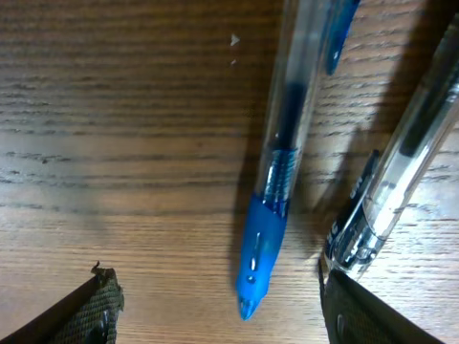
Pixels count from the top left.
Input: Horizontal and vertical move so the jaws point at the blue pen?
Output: Right by 2.1 centimeters and up by 7.3 centimeters
